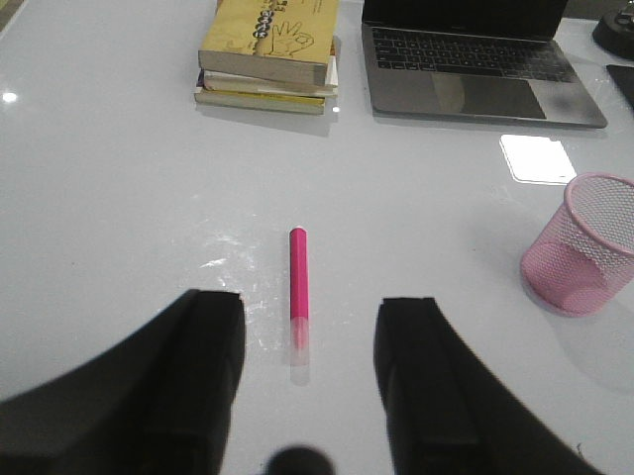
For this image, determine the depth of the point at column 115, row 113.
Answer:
Roughly 55.2 centimetres.
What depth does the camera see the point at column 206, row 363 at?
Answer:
Somewhere near 9.0 centimetres.
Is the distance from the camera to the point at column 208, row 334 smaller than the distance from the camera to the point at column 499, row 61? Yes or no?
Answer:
Yes
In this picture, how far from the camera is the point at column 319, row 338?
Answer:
39.8 centimetres, roughly.
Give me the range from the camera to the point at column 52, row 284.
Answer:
About 40.4 centimetres from the camera.
